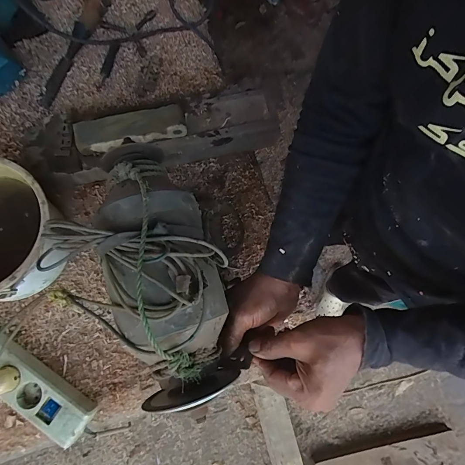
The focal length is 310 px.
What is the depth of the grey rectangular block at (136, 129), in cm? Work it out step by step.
Edge pixels: (74, 140), (184, 119)
True size ≈ 19.9 cm
Apparent size = √((184 − 74)² + (140 − 119)²) = 112 px
Distance = focal length × true size / apparent size = 310 × 19.9 / 112 = 55.1 cm
